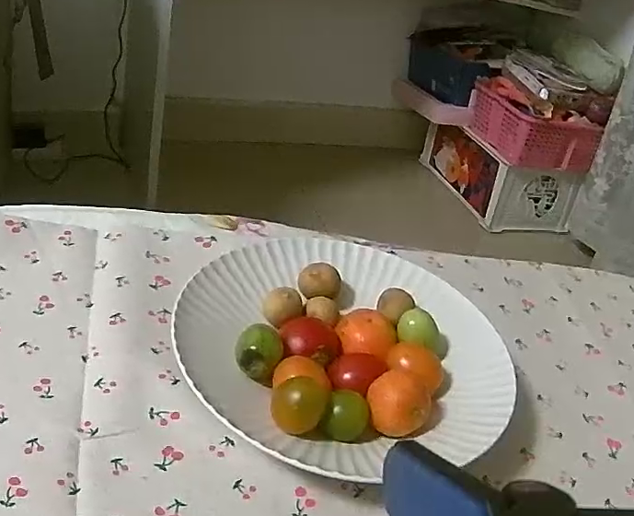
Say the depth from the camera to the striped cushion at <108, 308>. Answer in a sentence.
I can't find the striped cushion in this picture.
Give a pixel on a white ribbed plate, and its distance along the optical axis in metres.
<471, 355>, 0.43 meters
